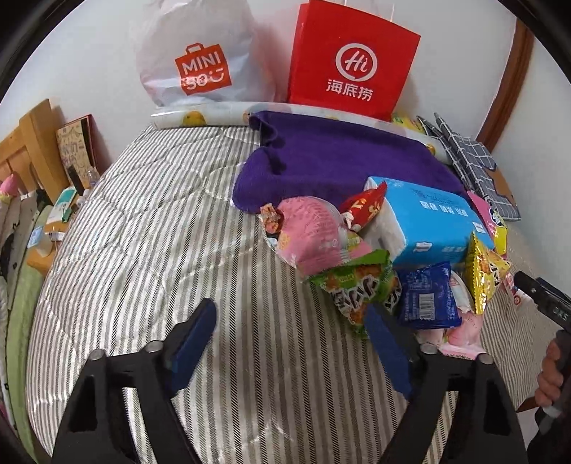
1. What's the as-the-crow-flies distance from the pink snack bag located at (312, 232) to the purple cloth located at (341, 160)? No need to be exact.
22 centimeters
2. Out of the pink snack bag located at (312, 232) and the light blue box located at (431, 221), which is closer in?
The pink snack bag
3. What's the camera depth reading for the dark blue packet located at (425, 297)? No need to be exact.
14 centimeters
4. How far away does the point at (263, 328) sit from the point where this was shot? No need to be exact.
15 centimeters
